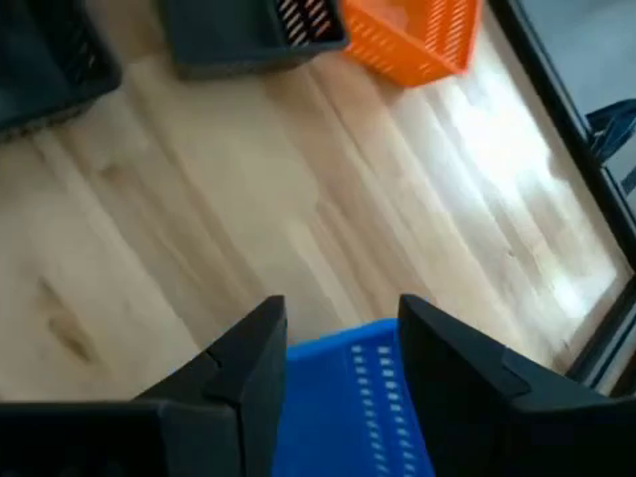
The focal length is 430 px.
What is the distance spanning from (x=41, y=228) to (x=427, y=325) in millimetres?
224

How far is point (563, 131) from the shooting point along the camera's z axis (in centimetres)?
45.0

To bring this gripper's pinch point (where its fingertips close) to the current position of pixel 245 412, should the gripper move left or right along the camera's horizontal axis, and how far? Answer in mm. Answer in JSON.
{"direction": "left", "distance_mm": 18}

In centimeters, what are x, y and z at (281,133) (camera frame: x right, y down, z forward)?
(-2.6, -7.4, 30.5)

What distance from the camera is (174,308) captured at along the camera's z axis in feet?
0.829

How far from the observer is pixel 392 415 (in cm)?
26.7

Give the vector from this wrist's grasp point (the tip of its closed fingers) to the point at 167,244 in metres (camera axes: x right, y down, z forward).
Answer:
(-0.098, -0.016, 0.147)

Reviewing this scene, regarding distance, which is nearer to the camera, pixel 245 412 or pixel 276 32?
pixel 245 412

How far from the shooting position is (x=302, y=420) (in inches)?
10.86

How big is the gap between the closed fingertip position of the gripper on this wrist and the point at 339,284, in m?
0.197

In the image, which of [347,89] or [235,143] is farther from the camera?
[347,89]

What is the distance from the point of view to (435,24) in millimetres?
366

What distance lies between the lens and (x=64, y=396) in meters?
0.220

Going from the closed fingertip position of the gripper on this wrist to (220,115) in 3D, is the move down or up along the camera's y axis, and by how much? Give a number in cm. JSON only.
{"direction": "up", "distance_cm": 10.1}

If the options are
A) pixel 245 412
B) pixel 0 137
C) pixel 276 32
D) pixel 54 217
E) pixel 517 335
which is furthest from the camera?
pixel 517 335

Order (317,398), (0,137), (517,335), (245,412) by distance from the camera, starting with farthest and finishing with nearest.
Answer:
(517,335), (317,398), (0,137), (245,412)

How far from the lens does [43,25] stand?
0.240 metres

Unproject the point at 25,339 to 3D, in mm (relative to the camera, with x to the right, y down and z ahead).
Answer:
(-151, 52, 216)

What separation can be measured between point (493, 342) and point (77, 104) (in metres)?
0.208

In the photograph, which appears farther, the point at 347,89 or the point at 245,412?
the point at 347,89

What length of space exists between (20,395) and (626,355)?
510 mm

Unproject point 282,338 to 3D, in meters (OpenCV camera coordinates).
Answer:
(-0.007, 0.021, 0.089)

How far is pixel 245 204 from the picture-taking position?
28.4cm

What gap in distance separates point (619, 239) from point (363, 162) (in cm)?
32.2

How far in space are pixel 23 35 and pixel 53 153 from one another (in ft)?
0.226

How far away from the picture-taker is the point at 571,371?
397mm

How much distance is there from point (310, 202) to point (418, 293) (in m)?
0.111
